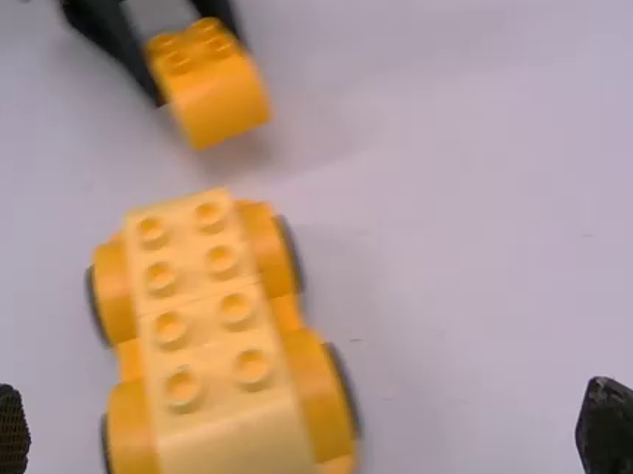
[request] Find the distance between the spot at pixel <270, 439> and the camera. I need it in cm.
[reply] 13.1 cm
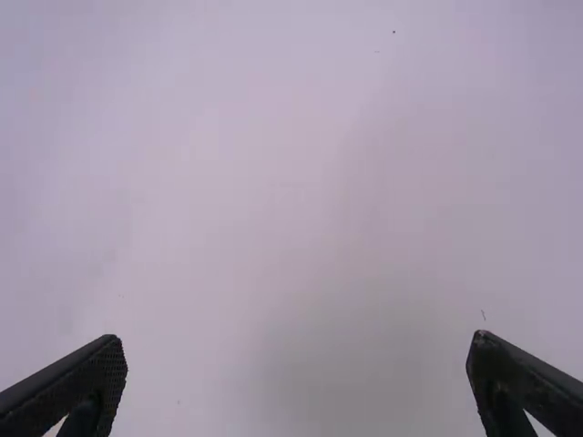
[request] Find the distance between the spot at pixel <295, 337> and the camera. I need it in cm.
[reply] 18.4 cm
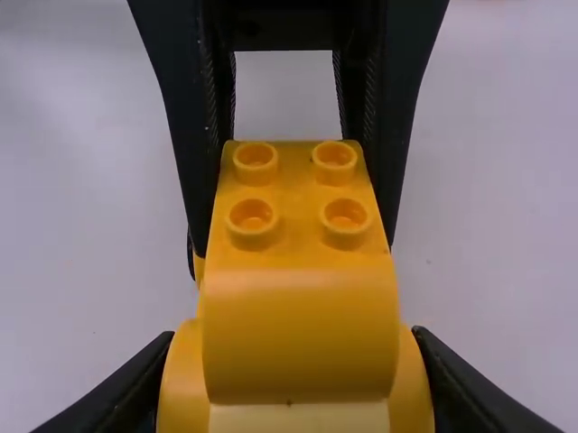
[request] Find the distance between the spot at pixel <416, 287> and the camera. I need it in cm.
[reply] 12.1 cm
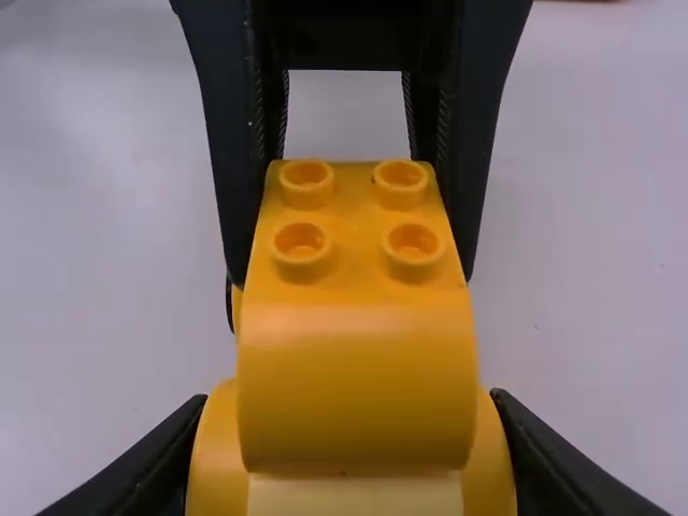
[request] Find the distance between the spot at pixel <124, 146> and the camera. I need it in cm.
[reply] 18.9 cm
